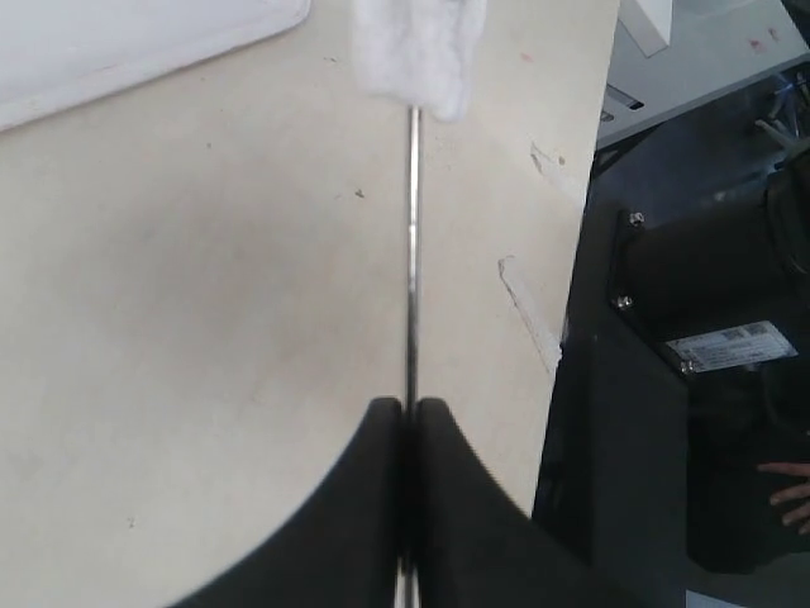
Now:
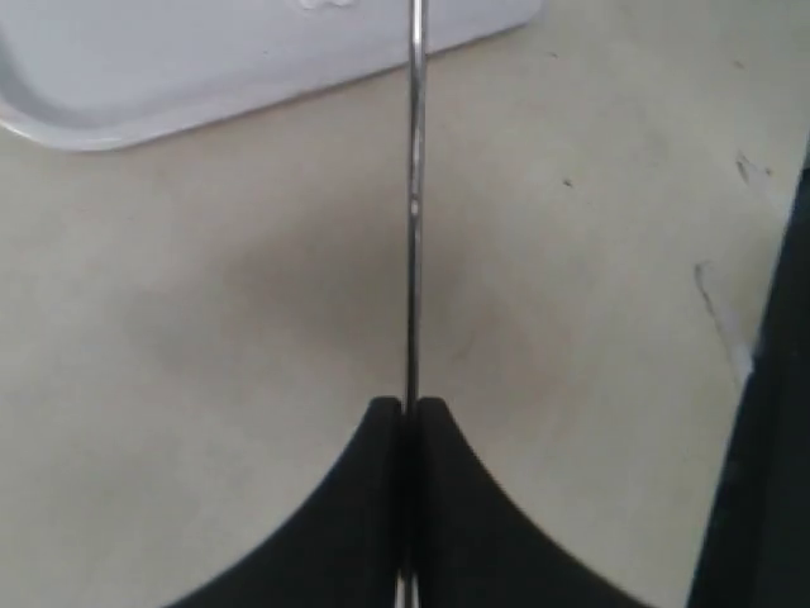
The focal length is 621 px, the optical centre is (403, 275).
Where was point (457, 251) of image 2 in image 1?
[234, 284]
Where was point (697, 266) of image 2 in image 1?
[500, 262]
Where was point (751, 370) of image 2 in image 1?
[560, 358]
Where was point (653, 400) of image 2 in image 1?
[465, 406]
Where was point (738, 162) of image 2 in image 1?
[532, 155]
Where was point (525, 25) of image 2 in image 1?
[298, 28]
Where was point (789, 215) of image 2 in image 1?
[583, 201]
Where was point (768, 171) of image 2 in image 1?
[561, 160]
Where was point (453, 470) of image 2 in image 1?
on the gripper
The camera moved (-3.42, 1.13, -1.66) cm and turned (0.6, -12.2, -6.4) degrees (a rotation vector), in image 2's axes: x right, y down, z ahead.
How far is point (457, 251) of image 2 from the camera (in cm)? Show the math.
Match in image 1: (234, 284)
Lens distortion: small
Corrected for the turn = (234, 284) rotated by (-0.6, 12.2, 6.4) degrees = (370, 279)
Disparity in x = 370 − 457 = -87 px
Pixels from centre = 370 − 403 = -33 px
Depth = (focal length × move right − pixels from centre × move ahead) ÷ disparity = (621 × (-3.42) − (-33) × (-1.66)) ÷ (-87) = (-2123.82 − 54.78) ÷ (-87) = -2178.6 ÷ (-87) = 25.0 cm
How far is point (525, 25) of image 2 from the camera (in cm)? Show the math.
Match in image 1: (298, 28)
Lens distortion: small
Corrected for the turn = (298, 28) rotated by (-0.6, 12.2, 6.4) degrees = (459, 35)
Disparity in x = 459 − 525 = -66 px
Pixels from centre = 459 − 403 = 56 px
Depth = (focal length × move right − pixels from centre × move ahead) ÷ disparity = (621 × (-3.42) − 56 × (-1.66)) ÷ (-66) = (-2123.82 − (-92.96)) ÷ (-66) = -2030.86 ÷ (-66) = 30.8 cm
